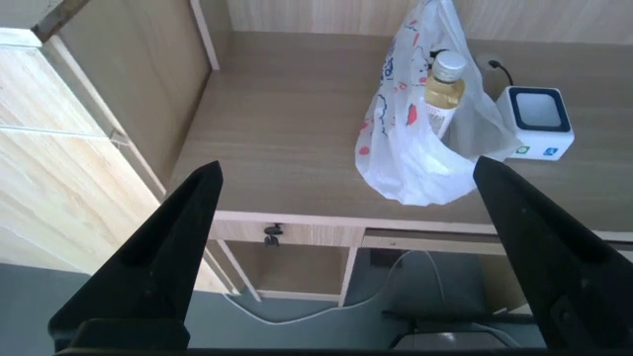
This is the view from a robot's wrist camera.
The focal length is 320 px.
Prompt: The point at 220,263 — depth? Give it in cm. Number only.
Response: 84.7

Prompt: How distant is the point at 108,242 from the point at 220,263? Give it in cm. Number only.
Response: 25.5

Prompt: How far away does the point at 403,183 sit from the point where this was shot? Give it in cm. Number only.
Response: 44.4

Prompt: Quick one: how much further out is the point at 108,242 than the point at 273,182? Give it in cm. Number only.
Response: 24.3

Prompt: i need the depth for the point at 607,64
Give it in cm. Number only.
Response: 66.2

